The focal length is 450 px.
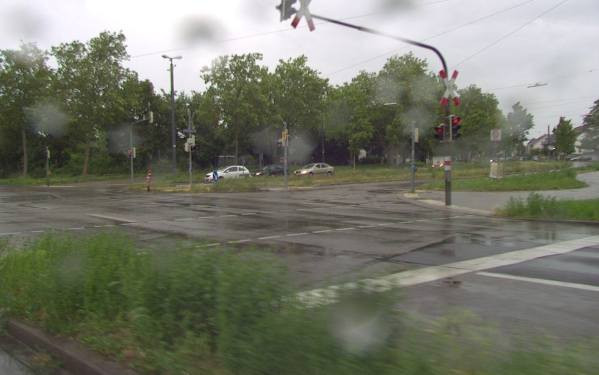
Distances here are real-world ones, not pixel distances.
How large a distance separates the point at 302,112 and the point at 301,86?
557 cm

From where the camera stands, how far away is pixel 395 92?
199ft

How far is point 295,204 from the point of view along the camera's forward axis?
16.0 m

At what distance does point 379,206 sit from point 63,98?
41516 millimetres

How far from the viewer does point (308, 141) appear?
69628 millimetres

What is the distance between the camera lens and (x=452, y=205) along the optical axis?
15.7 m

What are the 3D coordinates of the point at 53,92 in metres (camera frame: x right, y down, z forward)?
(-23.19, -8.69, 41.40)

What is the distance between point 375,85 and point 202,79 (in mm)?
28959

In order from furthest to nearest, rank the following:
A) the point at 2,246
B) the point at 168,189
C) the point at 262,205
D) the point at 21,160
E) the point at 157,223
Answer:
the point at 21,160 → the point at 168,189 → the point at 262,205 → the point at 157,223 → the point at 2,246

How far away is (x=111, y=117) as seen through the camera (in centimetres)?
4686

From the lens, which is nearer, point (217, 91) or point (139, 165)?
point (217, 91)

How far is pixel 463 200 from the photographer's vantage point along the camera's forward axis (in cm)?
1709

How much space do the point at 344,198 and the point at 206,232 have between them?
29.7 feet

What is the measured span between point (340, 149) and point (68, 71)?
42691mm

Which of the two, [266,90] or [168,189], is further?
[266,90]

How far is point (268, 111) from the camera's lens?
4594 cm

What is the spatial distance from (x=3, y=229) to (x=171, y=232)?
4226 mm

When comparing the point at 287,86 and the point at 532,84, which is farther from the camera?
the point at 287,86

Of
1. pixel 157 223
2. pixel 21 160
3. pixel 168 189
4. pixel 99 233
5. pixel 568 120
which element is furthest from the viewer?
pixel 568 120

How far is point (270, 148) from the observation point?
6450 cm

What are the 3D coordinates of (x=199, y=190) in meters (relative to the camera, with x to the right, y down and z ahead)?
(-5.33, 0.16, 23.95)

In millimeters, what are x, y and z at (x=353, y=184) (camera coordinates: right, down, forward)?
(3412, -190, 28963)

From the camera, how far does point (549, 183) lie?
2346cm
